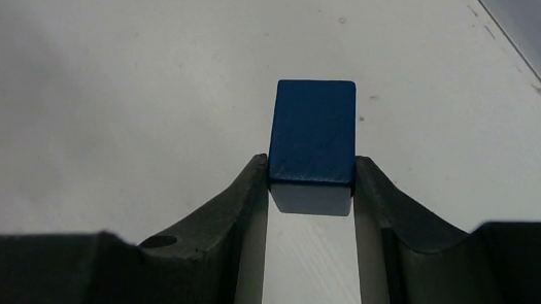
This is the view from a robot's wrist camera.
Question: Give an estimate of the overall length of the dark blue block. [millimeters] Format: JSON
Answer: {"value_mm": 51}

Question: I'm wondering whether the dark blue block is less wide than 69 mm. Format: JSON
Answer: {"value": true}

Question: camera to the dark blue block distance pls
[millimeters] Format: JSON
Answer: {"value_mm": 141}

